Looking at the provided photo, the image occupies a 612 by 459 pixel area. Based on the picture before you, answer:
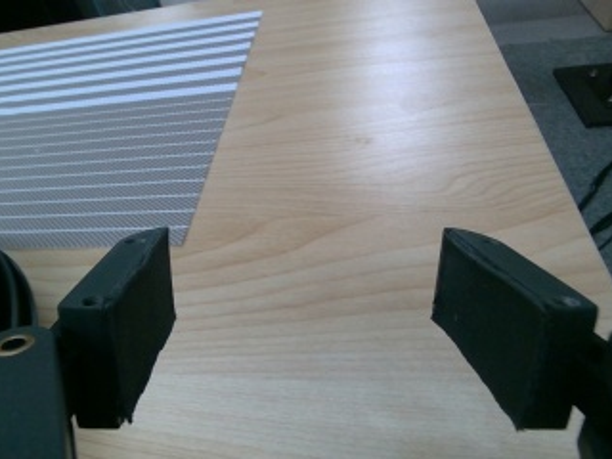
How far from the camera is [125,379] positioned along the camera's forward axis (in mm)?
72

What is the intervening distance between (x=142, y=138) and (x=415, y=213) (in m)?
0.196

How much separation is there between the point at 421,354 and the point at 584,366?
0.312 ft

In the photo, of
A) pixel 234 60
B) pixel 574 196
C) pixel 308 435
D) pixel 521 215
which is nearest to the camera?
pixel 308 435

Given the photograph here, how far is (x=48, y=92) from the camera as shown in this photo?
36.2 centimetres

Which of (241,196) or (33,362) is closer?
(33,362)

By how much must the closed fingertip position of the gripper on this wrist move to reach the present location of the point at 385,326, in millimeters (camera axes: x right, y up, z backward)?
(33, -33, -60)

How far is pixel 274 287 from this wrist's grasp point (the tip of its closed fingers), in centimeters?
8.2

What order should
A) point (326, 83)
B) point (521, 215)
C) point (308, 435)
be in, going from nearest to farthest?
point (308, 435) < point (521, 215) < point (326, 83)

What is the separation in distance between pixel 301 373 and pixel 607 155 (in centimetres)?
129.7

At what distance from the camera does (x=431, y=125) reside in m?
0.253

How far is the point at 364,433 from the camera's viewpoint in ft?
0.483

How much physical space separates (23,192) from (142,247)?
0.237m

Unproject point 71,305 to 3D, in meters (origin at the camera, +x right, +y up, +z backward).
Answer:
(-0.039, -0.013, -0.066)

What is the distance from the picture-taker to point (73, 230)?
234mm

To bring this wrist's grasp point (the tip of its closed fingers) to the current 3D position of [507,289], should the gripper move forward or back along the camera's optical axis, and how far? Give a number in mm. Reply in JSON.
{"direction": "back", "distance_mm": 33}

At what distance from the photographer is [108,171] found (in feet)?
0.878

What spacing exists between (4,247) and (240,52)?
23.9cm

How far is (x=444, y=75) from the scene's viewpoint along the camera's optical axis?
11.28 inches

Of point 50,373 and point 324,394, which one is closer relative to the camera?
point 50,373

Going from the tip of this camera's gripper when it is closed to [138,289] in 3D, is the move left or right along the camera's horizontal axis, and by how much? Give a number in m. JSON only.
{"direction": "left", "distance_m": 0.032}

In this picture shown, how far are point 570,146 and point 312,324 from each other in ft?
4.215

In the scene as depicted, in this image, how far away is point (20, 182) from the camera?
274 millimetres

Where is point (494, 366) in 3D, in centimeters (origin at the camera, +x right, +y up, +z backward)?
(3.7, -2.7, -8.5)

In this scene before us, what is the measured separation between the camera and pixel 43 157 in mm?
291

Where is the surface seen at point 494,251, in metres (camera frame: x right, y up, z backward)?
(0.040, -0.005, -0.092)

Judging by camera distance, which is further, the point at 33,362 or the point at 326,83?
the point at 326,83
